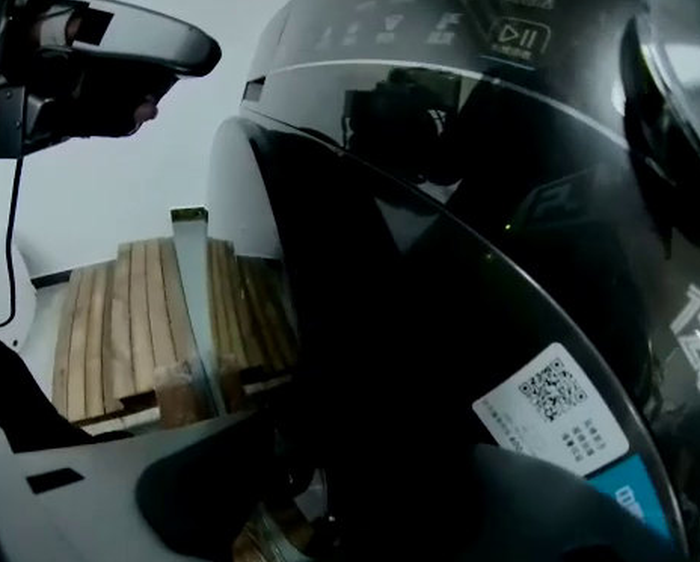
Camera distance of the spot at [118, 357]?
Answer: It's roughly 55.2 centimetres from the lens.
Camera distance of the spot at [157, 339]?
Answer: It's roughly 68.1 centimetres from the lens.
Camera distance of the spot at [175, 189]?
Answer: It's roughly 104.2 centimetres from the lens.
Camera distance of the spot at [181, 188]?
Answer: It's roughly 106.1 centimetres from the lens.
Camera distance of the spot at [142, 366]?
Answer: It's roughly 57.9 centimetres from the lens.
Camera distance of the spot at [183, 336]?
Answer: It's roughly 74.4 centimetres from the lens.
